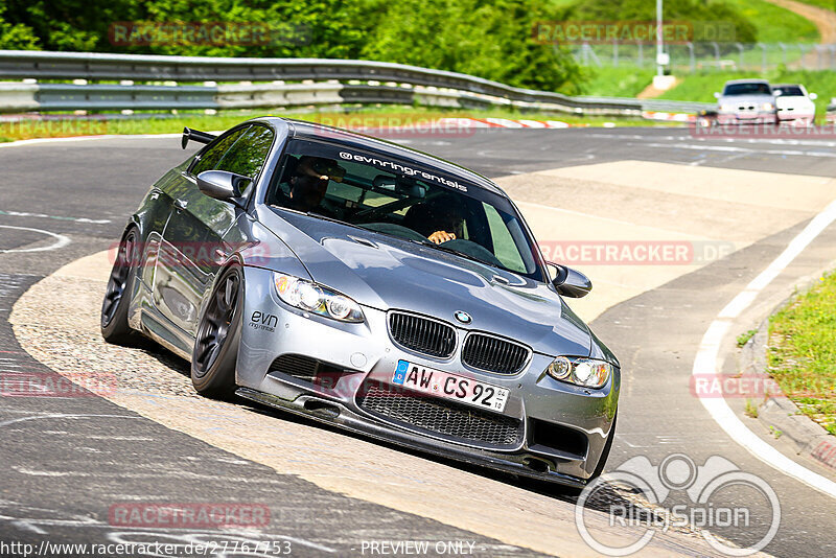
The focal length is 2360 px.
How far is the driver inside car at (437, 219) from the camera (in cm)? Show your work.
Endpoints: (404, 221), (463, 221)
Actual size ~ 36.0 cm
Apparent size = 463 - 404 = 59 px
Distance = focal length * actual size / apparent size = 2360 * 36.0 / 59 = 1440.0 cm
